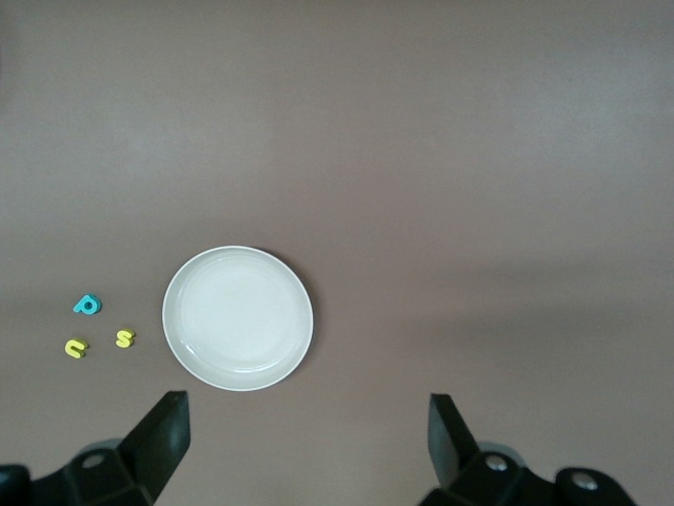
How far is the spot at pixel (551,294) to the spot at pixel (273,397), in centimeters? Answer in JSON.
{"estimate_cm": 40.7}
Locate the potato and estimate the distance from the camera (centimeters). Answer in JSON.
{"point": null, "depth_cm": null}
Estimate how far from the lens the empty beige plate is. Measure in centimeters. Answer in JSON.
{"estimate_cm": 55.2}
